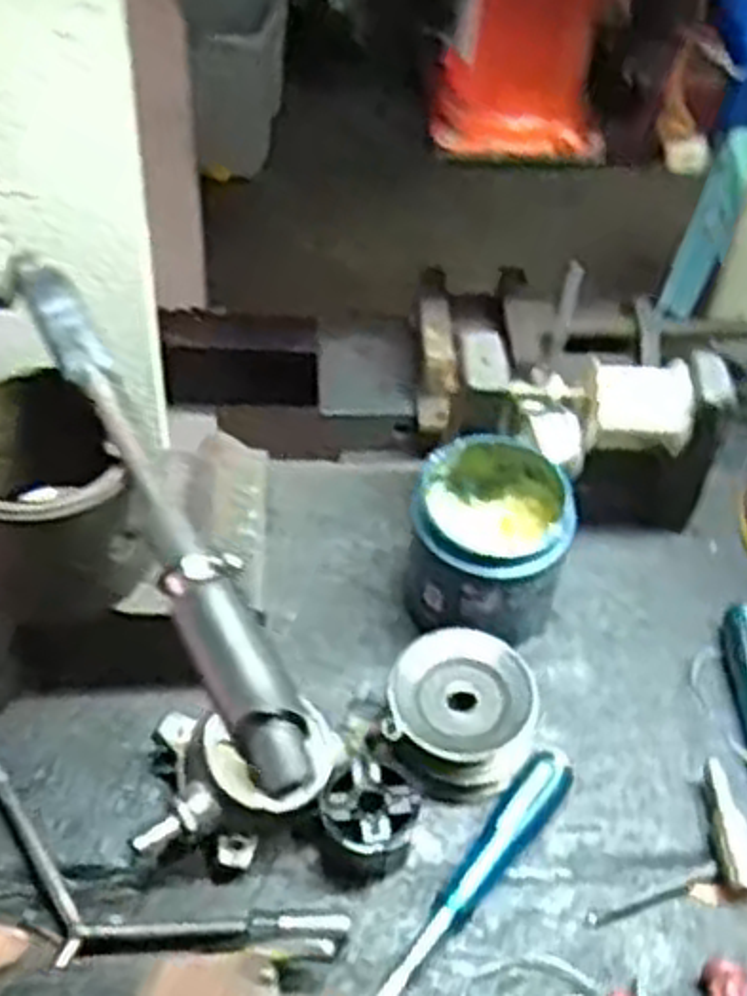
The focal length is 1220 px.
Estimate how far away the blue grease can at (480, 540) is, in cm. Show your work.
Edge pixels: (492, 433), (493, 636)
Physical span ≈ 12.2 cm
Apparent span = √((493 - 492)² + (636 - 433)²) = 203 px
Distance = focal length · physical span / apparent span = 1220 · 12.2 / 203 = 73.3 cm
